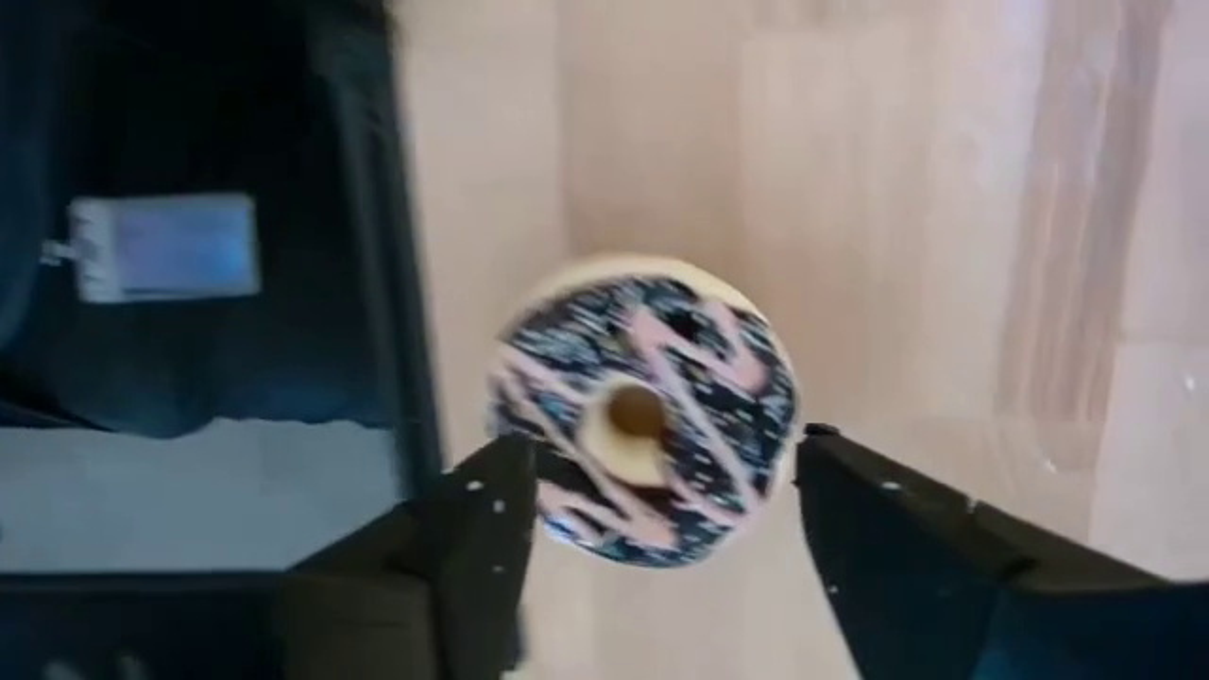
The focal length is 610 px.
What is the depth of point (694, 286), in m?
0.144
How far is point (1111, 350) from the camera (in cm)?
15.1
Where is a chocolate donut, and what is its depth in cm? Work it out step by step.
Pixel: (635, 323)
Edge pixels: (569, 270), (721, 540)
Span in the image = sqrt((721 - 569)^2 + (540 - 270)^2) = 310 px
Actual span: about 7.9 cm
Distance = focal length * actual span / span in the image = 610 * 7.9 / 310 = 15.5 cm
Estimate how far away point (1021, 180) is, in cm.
14.6
